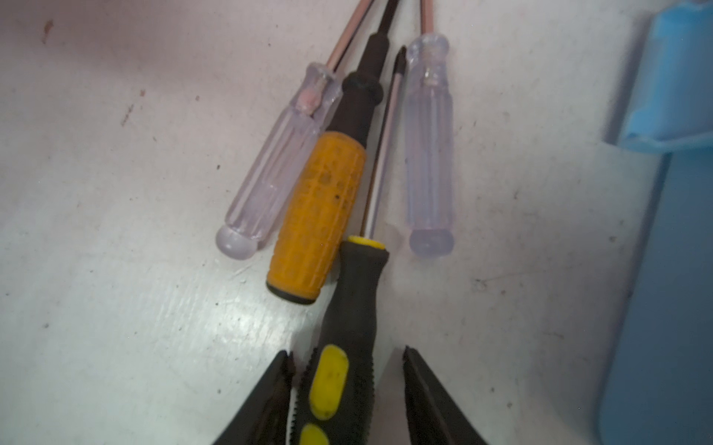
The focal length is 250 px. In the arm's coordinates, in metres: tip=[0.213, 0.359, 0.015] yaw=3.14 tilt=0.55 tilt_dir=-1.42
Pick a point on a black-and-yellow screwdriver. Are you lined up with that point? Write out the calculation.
Black-and-yellow screwdriver: at (359, 293)
Spot straight below the gripper: (339, 363)
Gap right in the image: about 0.008 m
Gap up in the image: about 0.026 m
Image right, in the arm's axes = (cos(yaw), sin(yaw)) = (cos(3.14), sin(3.14)) = (-1.000, 0.002)
Image up, in the arm's axes = (-sin(yaw), cos(yaw)) = (-0.002, -1.000)
Move = gap right * image right + gap up * image up = 0.008 * (-1.000, 0.002) + 0.026 * (-0.002, -1.000) = (-0.008, -0.026) m
Target = tip + move = (0.213, 0.359) + (-0.008, -0.026) = (0.205, 0.333) m
Length of the move = sqrt((-0.008)^2 + (-0.026)^2) = 0.027 m
Lined up (within 0.02 m)? 0.027 >= 0.02, so no
